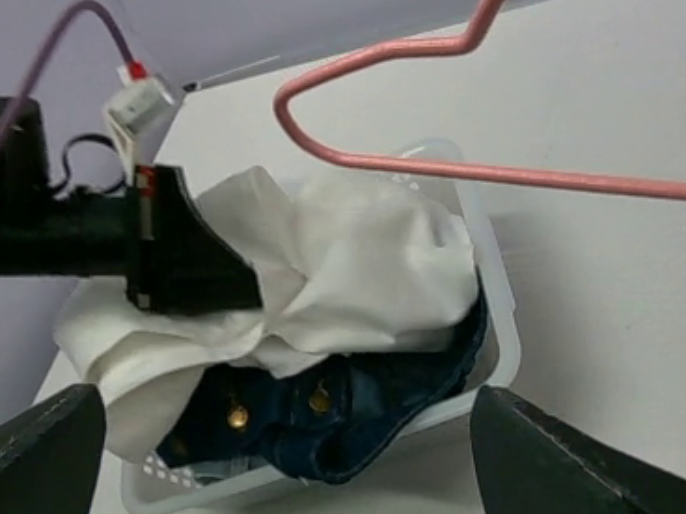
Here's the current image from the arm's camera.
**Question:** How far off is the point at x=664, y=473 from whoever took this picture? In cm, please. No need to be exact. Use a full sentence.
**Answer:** From the viewpoint of this photo, the point at x=664, y=473 is 9 cm away.

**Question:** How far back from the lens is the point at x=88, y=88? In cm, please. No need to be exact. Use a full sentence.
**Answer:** From the viewpoint of this photo, the point at x=88, y=88 is 108 cm away.

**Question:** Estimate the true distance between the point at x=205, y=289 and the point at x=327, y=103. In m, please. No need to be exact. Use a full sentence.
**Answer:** distance from the point at x=205, y=289 to the point at x=327, y=103 is roughly 0.50 m

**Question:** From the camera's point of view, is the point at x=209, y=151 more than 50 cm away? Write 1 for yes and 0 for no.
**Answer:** 1

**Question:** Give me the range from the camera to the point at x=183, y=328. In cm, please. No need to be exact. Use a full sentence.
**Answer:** Relative to the camera, the point at x=183, y=328 sits at a depth of 51 cm.

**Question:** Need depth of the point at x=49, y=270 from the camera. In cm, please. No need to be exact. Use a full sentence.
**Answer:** The camera is separated from the point at x=49, y=270 by 49 cm.

